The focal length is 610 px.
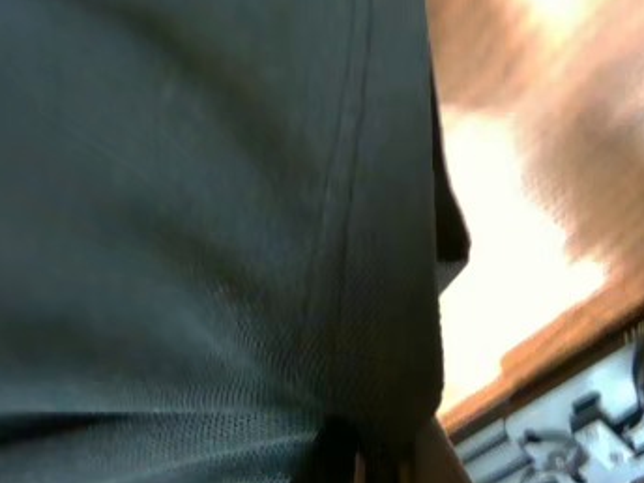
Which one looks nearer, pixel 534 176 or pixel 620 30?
pixel 620 30

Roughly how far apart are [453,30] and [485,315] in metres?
0.14

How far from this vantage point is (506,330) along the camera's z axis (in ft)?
1.02

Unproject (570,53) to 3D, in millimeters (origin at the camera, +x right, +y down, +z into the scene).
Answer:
(106, -80, 245)

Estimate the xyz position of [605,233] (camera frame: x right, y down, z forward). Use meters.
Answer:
(0.134, -0.004, 0.276)

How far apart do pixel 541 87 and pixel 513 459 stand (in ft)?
0.66

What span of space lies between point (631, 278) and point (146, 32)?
0.24m

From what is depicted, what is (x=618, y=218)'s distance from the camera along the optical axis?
271 mm

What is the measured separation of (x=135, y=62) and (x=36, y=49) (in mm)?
53

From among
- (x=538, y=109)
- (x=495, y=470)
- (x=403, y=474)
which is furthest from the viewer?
(x=495, y=470)

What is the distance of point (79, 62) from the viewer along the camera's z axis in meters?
0.28

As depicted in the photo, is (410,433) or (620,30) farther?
(620,30)

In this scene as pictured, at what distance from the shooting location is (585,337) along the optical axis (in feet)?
0.86

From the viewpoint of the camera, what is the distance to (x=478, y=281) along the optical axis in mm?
306

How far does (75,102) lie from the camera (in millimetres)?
290

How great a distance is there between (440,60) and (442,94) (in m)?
0.01

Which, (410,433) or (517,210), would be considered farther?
(517,210)

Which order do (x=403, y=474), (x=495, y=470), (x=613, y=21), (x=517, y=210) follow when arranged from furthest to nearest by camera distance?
(x=495, y=470) > (x=517, y=210) > (x=613, y=21) > (x=403, y=474)

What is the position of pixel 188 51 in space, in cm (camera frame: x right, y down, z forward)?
(-5.7, -8.3, 26.5)

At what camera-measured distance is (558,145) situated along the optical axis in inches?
10.37

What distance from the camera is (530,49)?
0.816 ft

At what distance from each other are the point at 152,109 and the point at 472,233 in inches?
6.30

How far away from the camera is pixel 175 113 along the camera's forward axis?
271mm
